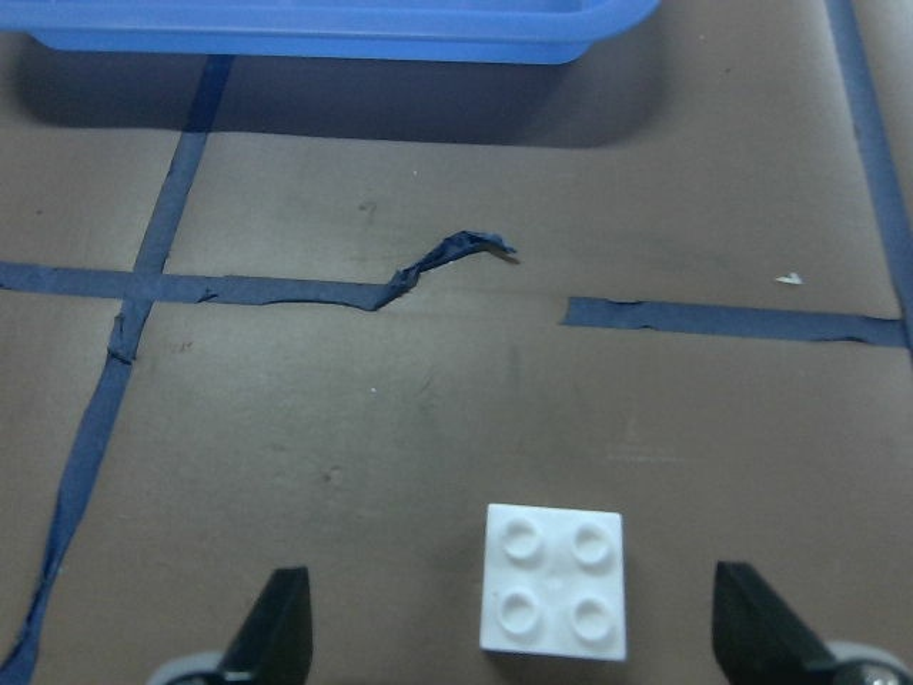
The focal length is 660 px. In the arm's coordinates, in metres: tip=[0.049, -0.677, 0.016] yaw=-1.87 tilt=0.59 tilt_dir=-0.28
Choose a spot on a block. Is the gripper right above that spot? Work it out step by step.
Block: at (552, 591)
Going straight down, the gripper lands at: (509, 585)
Error right in the picture ≈ 0.009 m
Error up in the picture ≈ -0.003 m
Picture right, in the arm's axes = (cos(yaw), sin(yaw)) = (cos(-1.87), sin(-1.87)) = (-0.295, -0.956)
Picture up, in the arm's axes = (-sin(yaw), cos(yaw)) = (0.956, -0.295)
Move = error right × picture right + error up × picture up = 0.009 × (-0.295, -0.956) + (-0.003) × (0.956, -0.295) = (-0.006, -0.008) m
Target = tip + move = (0.049, -0.677) + (-0.006, -0.008) = (0.043, -0.685) m
Length of the move = √((-0.006)² + (-0.008)²) = 0.010 m
Lined up (within 0.02 m)? 0.010 < 0.02, so yes
